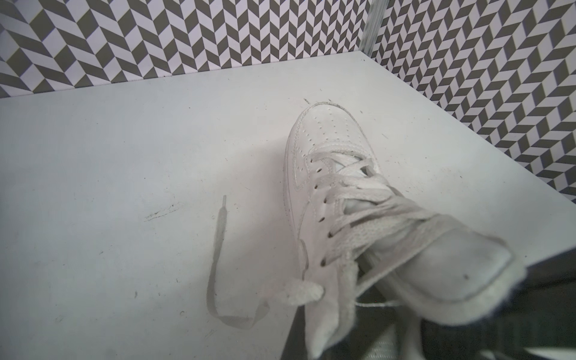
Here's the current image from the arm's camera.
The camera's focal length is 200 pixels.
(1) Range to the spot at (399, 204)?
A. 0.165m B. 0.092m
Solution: B.
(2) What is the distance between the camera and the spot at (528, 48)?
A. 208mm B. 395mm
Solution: B.
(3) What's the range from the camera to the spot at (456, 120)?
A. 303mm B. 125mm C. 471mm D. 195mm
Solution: C.
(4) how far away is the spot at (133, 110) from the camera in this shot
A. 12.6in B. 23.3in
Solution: A.
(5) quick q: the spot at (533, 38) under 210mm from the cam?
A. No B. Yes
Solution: A.
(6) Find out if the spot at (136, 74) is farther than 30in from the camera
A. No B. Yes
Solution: A.
